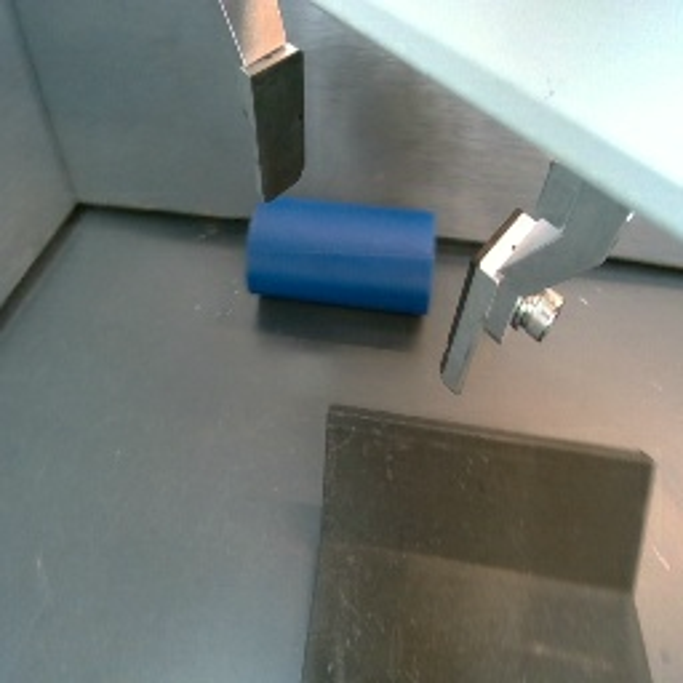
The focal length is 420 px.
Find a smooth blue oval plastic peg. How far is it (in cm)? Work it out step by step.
Pixel: (326, 252)
Edge pixels: (250, 247), (434, 263)
Apparent span = √((434 - 250)² + (263 - 247)²) = 185 px
Actual span ≈ 9.7 cm
Depth = focal length · actual span / apparent span = 420 · 9.7 / 185 = 22.0 cm
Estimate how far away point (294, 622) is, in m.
0.161
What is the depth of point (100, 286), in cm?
25.9
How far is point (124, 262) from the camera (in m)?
0.270
